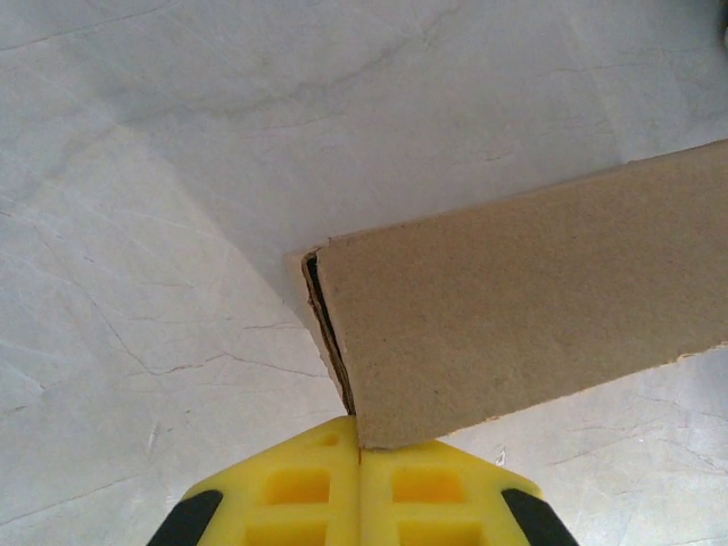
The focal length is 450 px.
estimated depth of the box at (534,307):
0.083 m
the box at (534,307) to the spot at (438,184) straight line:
0.163 m
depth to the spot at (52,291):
0.202 m
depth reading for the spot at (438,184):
0.236 m
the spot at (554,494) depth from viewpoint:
0.260 m
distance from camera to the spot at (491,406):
0.074 m
